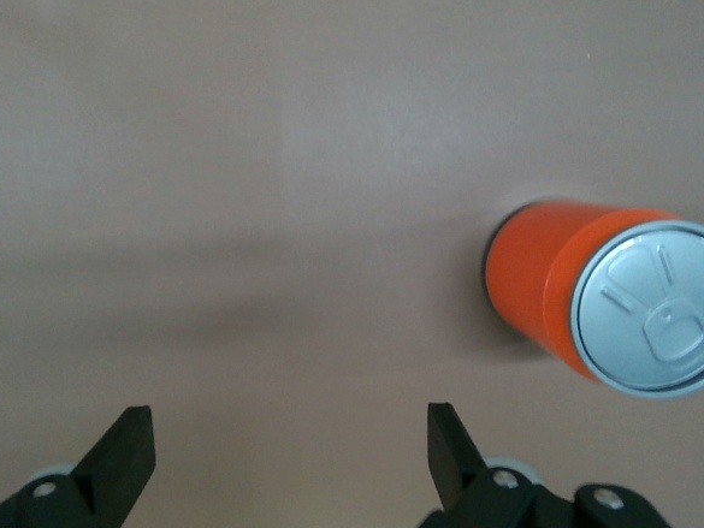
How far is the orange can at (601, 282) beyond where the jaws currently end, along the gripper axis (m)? 0.249
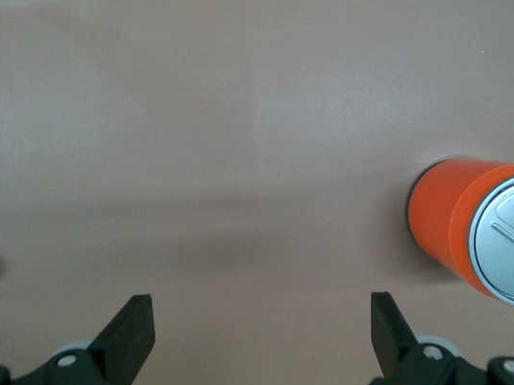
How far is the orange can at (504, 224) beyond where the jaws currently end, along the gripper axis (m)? 0.266
